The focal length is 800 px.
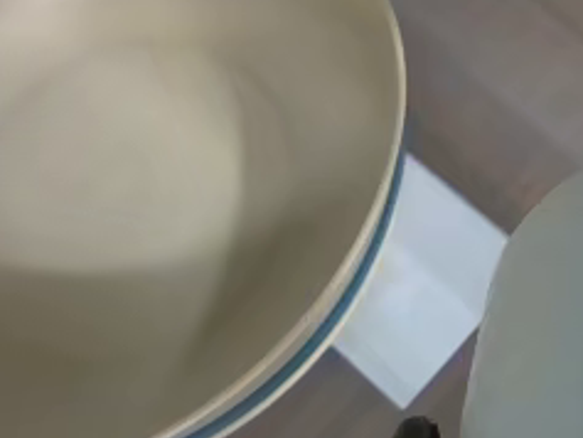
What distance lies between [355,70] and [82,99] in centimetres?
10.5

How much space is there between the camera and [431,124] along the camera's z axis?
31.3cm

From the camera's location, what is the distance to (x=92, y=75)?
0.307 m

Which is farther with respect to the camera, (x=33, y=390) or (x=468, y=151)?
(x=468, y=151)

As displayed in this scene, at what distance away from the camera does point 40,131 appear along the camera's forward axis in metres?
0.303

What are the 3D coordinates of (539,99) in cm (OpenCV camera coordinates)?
(10.0, -4.8, 31.0)

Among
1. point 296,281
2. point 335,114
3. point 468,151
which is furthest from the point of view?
point 468,151

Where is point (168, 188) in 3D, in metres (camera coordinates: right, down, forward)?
(-0.040, -0.011, 0.287)

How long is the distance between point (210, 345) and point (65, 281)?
5.9cm

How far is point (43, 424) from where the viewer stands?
0.795 ft

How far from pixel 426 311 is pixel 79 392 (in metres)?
0.114

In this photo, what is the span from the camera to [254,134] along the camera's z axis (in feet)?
0.931

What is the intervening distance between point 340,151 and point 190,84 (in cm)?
6.9

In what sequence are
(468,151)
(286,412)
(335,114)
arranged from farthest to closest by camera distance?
(468,151)
(286,412)
(335,114)

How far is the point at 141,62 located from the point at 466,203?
0.425 ft

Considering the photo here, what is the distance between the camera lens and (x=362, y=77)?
253 mm

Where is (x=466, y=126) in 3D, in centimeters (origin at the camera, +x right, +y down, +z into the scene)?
(6.9, -3.7, 31.0)

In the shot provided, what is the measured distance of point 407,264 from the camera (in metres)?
0.291

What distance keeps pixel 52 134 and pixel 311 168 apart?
0.313ft

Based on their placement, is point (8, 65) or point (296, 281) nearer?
point (296, 281)

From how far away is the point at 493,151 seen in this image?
1.002 feet

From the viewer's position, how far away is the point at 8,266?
0.287 metres
